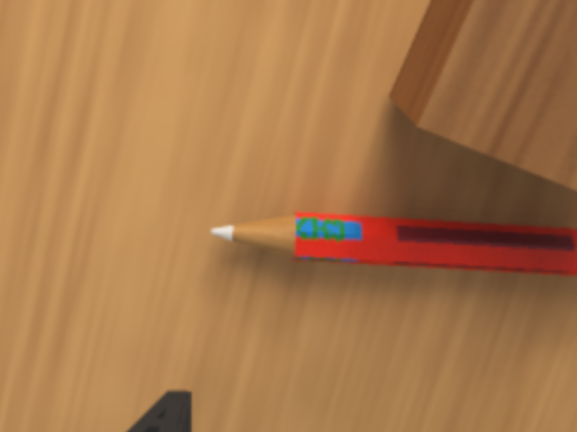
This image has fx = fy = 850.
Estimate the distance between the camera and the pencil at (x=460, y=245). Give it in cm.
About 17 cm

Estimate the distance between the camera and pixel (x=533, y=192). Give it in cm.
About 18 cm

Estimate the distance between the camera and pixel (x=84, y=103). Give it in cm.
About 17 cm

